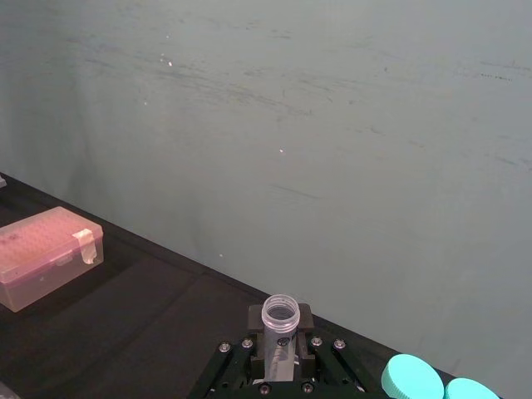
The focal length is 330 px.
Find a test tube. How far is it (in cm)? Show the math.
Position in the image: (279, 307)
Opposite edges: (264, 337), (295, 337)
Size in the image = 295 - 264 = 31 px
Physical size ≈ 1.4 cm
Depth = focal length * physical size / size in the image = 330 * 1.4 / 31 = 14.9 cm
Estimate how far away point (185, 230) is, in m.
0.947
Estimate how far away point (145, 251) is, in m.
0.464
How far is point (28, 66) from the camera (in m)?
0.958
